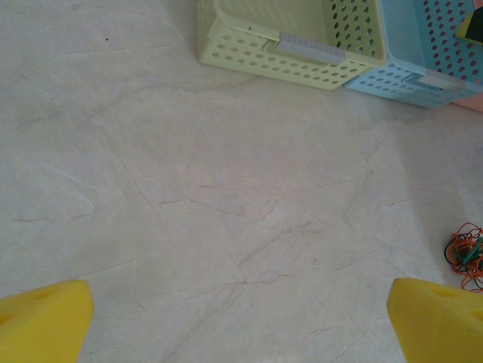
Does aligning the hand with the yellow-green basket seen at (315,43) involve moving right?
yes
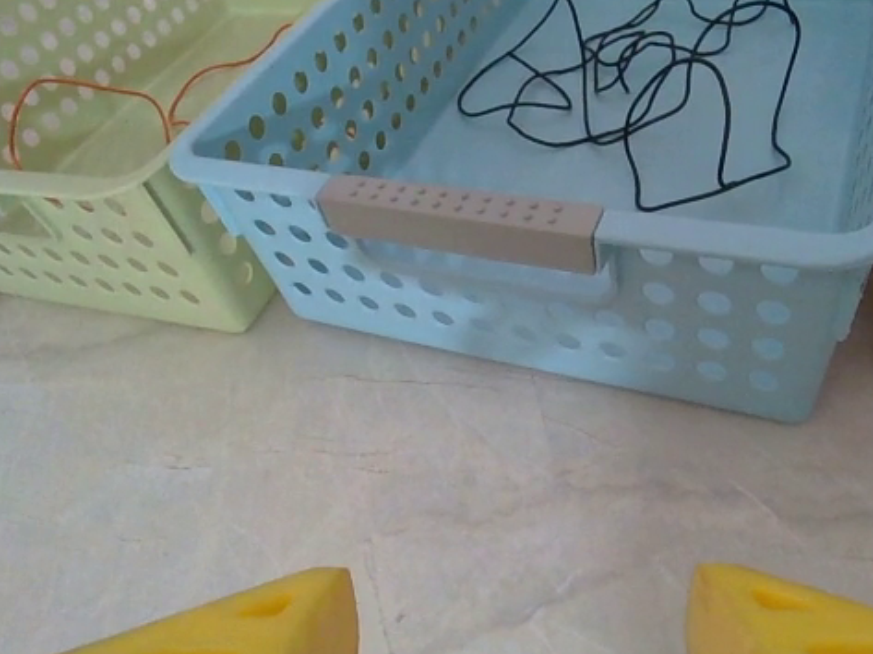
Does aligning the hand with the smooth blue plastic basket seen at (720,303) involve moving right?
yes
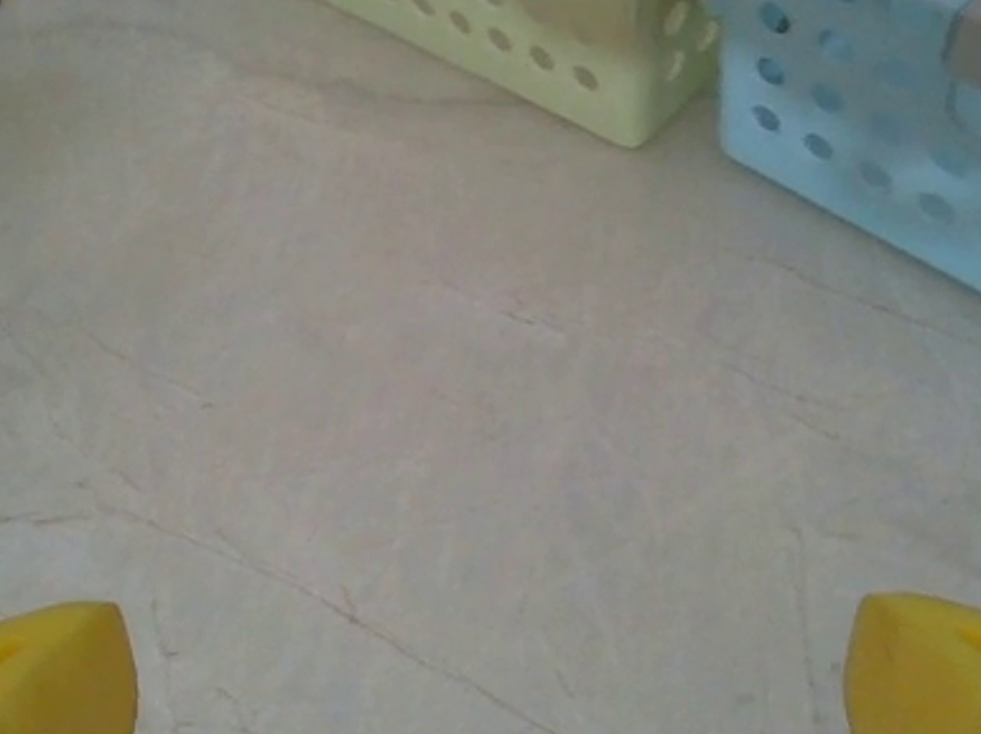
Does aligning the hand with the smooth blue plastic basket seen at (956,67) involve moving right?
yes
